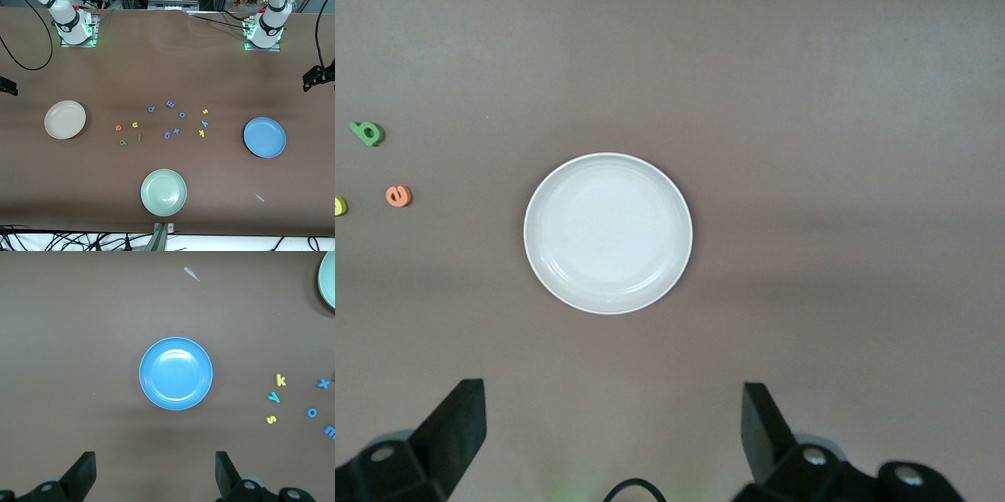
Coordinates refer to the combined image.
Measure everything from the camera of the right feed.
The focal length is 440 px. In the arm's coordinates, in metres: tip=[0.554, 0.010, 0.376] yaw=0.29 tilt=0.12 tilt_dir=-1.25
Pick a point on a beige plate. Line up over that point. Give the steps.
Beige plate: pixel (607, 234)
Going straight down, the gripper lands at: (632, 208)
Offset right in the picture ≈ -0.031 m
Offset up in the picture ≈ -0.031 m
Picture right, in the arm's axes = (cos(yaw), sin(yaw)) = (cos(0.29), sin(0.29)) = (0.958, 0.286)
Picture up, in the arm's axes = (-sin(yaw), cos(yaw)) = (-0.286, 0.958)
Move = offset right × picture right + offset up × picture up = -0.031 × (0.958, 0.286) + (-0.031) × (-0.286, 0.958) = (-0.021, -0.039) m
New position = tip + move = (0.554, 0.010) + (-0.021, -0.039) = (0.533, -0.029) m
Length of the move = √((-0.021)² + (-0.039)²) = 0.044 m
Lined up to begin with (within 0.02 m)? 0.044 ≥ 0.02, so no
